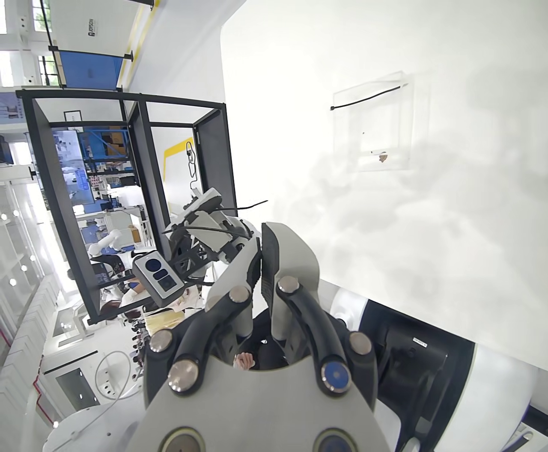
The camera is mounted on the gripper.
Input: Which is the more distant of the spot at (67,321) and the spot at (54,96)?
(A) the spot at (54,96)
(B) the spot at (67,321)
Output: B
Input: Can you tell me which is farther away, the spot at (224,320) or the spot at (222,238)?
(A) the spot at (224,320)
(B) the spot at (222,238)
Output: B
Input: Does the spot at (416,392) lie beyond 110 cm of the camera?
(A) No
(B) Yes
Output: A
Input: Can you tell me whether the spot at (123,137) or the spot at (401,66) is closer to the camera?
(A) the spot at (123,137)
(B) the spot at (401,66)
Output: B
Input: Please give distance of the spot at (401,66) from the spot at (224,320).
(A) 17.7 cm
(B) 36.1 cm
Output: B
